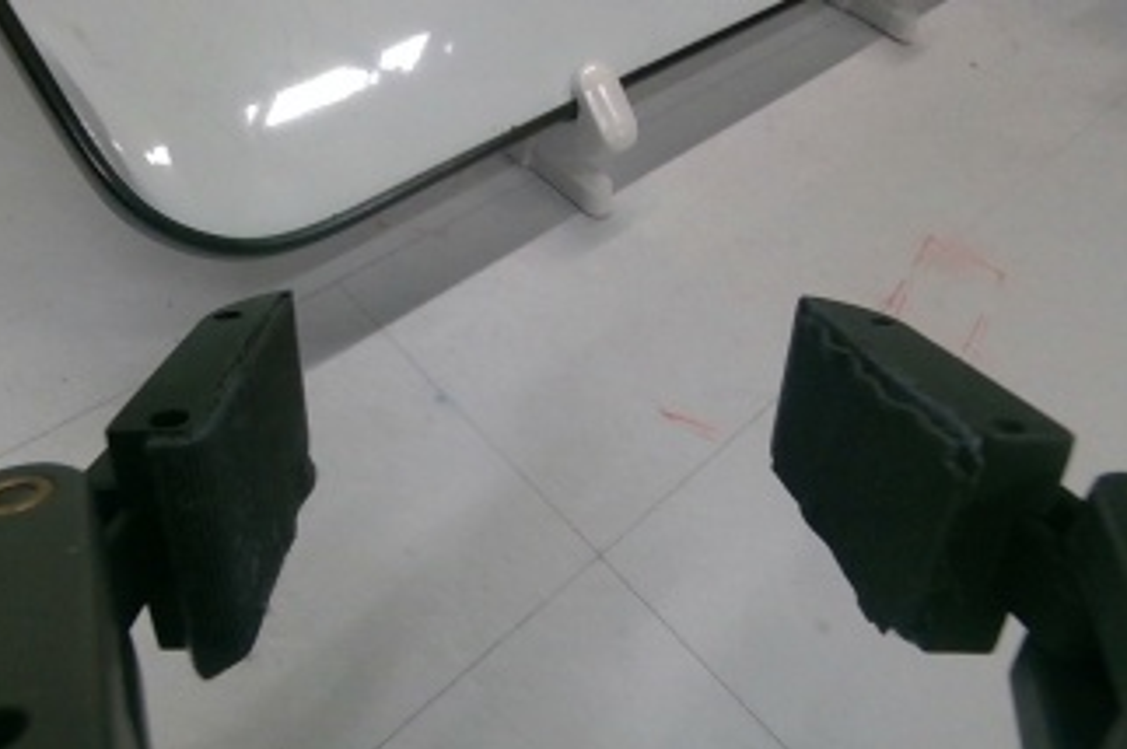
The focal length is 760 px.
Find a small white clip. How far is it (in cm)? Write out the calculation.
Pixel: (565, 155)
Edges: (561, 191), (626, 96)
Size in the image = sqrt((626 - 561)^2 + (191 - 96)^2) = 115 px
True size ≈ 3.2 cm
Distance from the camera = focal length * true size / size in the image = 760 * 3.2 / 115 = 21.1 cm
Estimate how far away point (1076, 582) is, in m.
0.07
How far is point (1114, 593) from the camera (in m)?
0.06
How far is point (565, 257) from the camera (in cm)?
20.5
